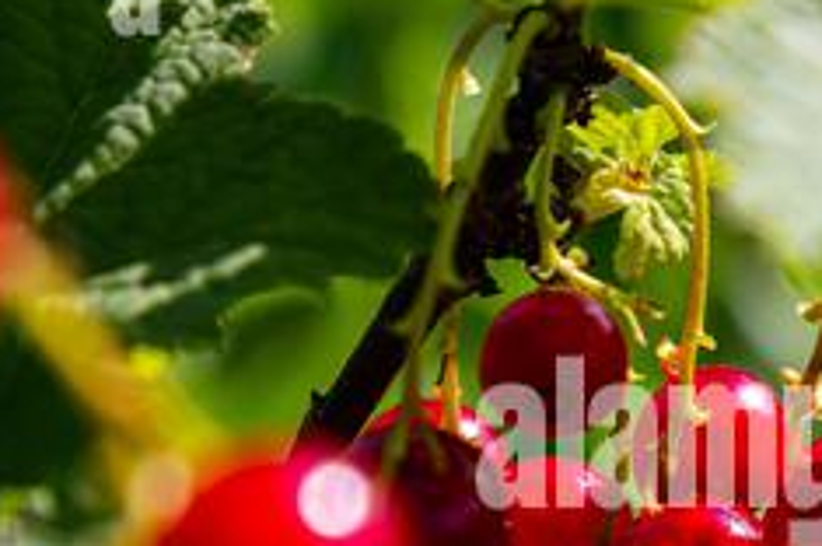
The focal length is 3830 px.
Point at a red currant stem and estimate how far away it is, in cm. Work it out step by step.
Pixel: (442, 176)
Edge pixels: (445, 425), (484, 8)
Size in the image = √((484 - 445)² + (425 - 8)²) = 419 px
Real size ≈ 2.0 cm
Distance = focal length × real size / size in the image = 3830 × 2.0 / 419 = 18.3 cm
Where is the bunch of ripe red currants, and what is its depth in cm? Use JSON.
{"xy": [575, 519], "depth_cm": 19.7}
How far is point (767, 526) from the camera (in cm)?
19.2
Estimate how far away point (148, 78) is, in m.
0.177
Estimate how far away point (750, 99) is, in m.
0.150
